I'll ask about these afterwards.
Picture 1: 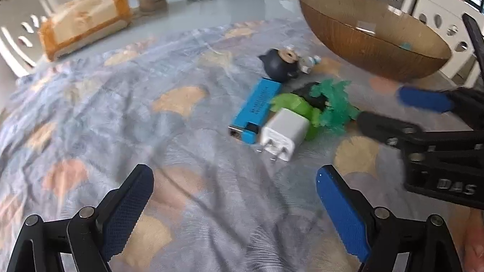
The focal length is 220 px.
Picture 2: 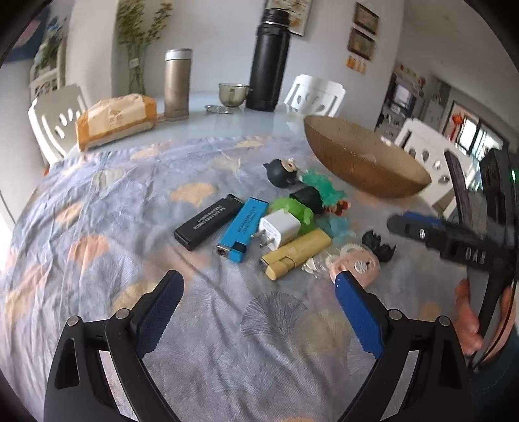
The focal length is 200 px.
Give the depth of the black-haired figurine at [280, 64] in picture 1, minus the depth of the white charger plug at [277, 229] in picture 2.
2.0 inches
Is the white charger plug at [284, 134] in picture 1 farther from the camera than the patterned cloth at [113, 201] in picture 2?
No
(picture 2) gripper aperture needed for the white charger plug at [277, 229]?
Around 1.5 inches
